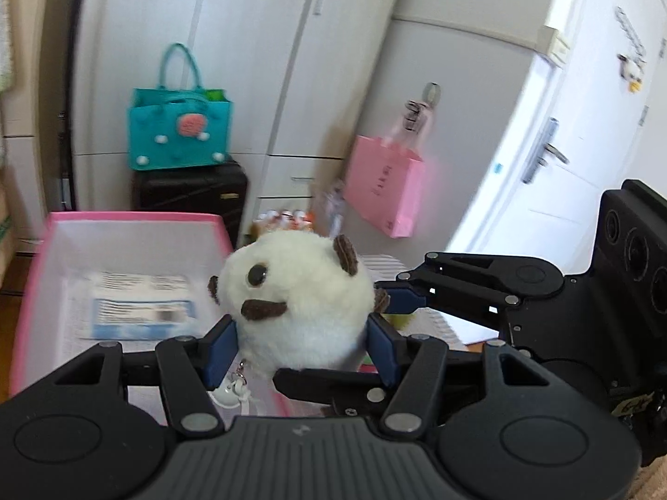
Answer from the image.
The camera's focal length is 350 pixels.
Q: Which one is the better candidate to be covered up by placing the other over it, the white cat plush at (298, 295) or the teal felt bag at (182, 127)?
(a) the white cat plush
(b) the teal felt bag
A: a
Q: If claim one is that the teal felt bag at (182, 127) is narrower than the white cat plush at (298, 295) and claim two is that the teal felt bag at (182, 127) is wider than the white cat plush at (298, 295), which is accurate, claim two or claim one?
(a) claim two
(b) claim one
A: a
